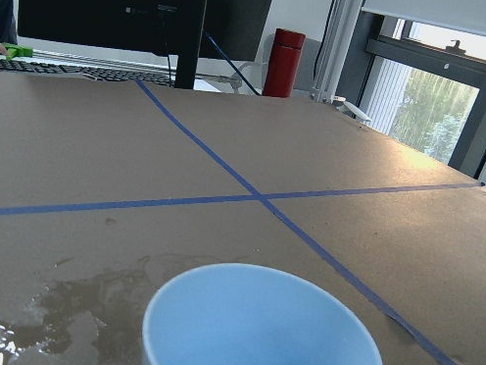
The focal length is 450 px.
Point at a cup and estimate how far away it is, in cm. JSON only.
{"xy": [253, 350], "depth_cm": 17.8}
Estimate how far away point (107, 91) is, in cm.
67.1
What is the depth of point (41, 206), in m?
0.35
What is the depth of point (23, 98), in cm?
56.3
